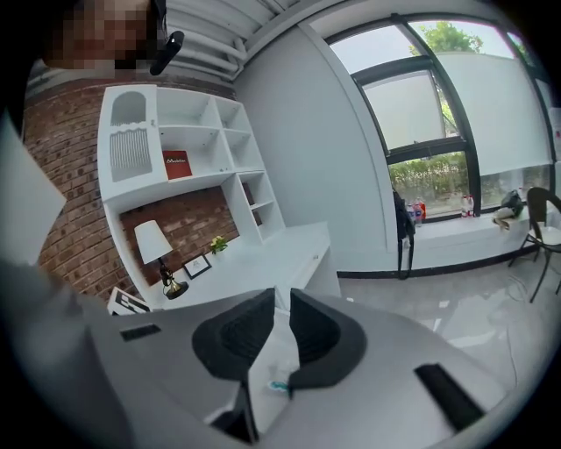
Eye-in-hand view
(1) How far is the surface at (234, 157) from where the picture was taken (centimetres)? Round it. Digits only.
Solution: 109
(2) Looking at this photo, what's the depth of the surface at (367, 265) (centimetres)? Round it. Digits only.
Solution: 115
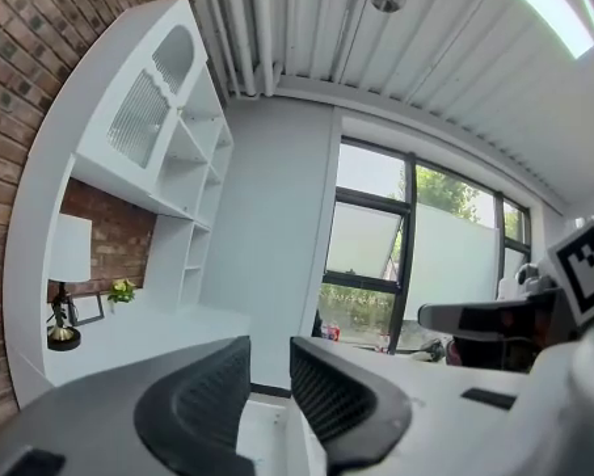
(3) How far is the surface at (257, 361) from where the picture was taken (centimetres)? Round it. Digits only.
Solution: 147
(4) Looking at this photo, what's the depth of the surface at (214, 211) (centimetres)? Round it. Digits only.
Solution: 126
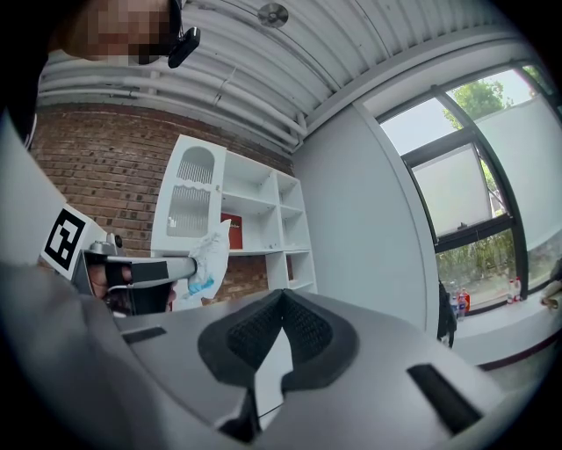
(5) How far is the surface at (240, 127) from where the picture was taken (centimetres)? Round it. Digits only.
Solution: 123
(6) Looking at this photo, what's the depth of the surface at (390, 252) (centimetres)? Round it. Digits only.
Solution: 86
